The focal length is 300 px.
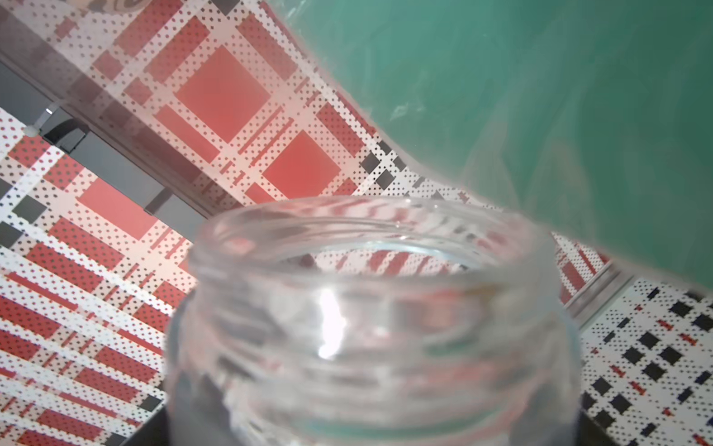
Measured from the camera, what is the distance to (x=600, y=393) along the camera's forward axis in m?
0.493

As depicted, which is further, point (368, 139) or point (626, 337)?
point (626, 337)

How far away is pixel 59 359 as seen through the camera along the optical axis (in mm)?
382

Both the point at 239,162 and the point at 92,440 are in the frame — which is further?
the point at 92,440

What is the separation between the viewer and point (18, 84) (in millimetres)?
255

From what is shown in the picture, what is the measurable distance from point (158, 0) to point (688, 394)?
79.9 cm

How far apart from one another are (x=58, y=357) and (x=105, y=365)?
4.7cm

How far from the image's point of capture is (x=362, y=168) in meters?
0.401

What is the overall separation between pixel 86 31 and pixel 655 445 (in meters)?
0.820

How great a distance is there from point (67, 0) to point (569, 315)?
0.736 metres

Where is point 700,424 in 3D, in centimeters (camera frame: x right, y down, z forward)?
(45.9, 25.0, 40.5)

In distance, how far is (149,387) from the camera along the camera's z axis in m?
0.425

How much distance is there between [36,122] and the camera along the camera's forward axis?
0.266 metres

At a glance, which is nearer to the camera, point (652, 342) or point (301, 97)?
point (301, 97)

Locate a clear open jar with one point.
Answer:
[370, 333]

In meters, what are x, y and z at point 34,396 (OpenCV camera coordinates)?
(-0.381, 0.190, 0.390)

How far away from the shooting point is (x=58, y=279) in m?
0.351

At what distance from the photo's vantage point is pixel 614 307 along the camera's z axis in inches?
21.40
